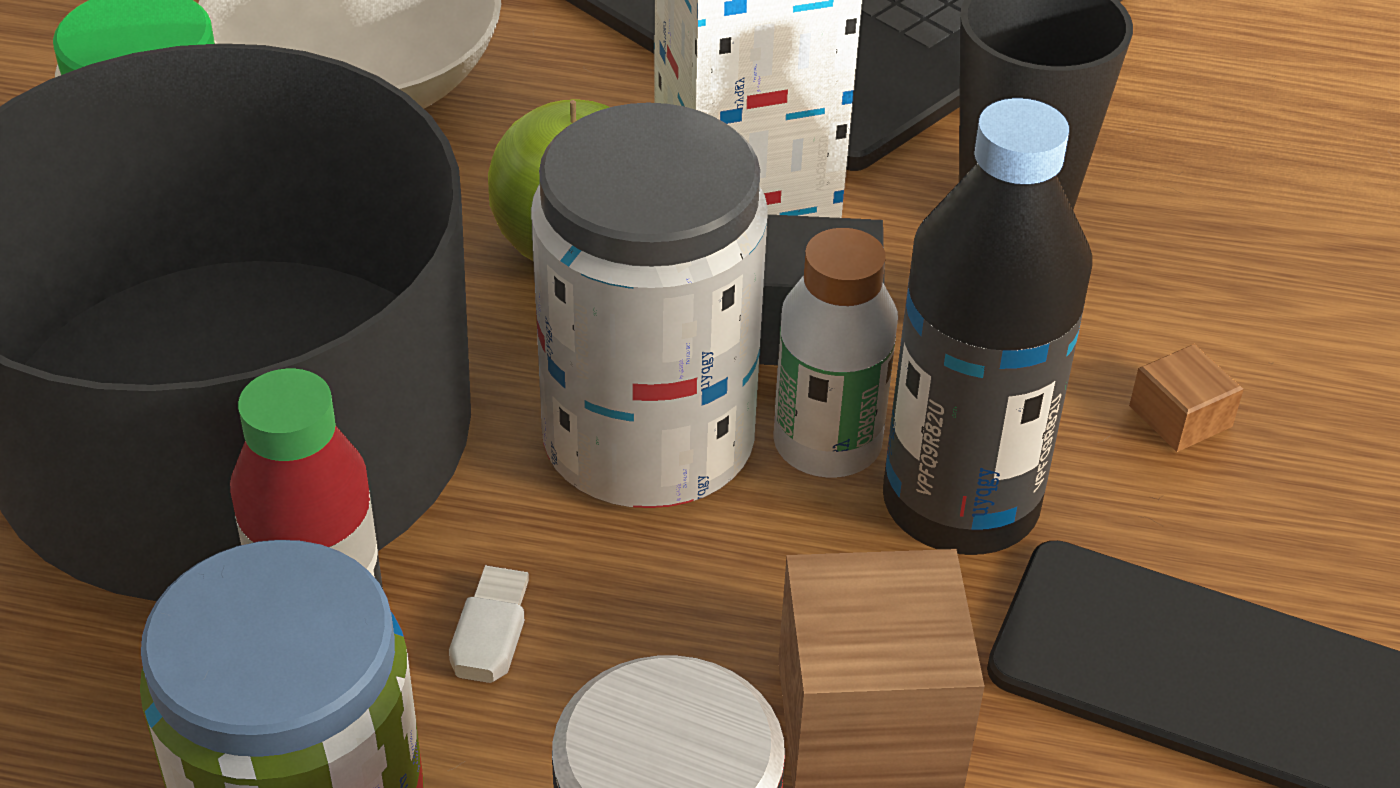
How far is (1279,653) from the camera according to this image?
29.19 inches

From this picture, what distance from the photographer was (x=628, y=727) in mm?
573

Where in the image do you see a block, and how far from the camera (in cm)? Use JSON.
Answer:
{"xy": [1185, 397], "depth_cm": 81.3}

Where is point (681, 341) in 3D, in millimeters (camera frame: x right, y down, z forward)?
(-7, -19, 728)

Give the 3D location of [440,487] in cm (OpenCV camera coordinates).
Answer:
(-10.2, 3.7, 79.7)

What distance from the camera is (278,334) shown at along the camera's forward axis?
857 mm

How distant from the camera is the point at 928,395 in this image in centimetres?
73.5

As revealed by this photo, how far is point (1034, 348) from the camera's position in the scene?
27.85 inches

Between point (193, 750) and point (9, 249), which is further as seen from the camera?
point (9, 249)

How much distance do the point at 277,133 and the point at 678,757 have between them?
386 millimetres

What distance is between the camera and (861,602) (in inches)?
27.08

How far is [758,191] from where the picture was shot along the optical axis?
72.3cm

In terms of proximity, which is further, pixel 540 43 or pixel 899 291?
pixel 540 43

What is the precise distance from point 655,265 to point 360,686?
7.26 inches

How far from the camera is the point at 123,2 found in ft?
2.843

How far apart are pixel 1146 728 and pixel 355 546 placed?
286 mm

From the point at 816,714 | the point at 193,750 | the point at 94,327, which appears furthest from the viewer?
the point at 94,327

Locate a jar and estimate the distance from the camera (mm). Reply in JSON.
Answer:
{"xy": [649, 302], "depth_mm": 712}

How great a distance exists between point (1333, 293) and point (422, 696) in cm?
44.4
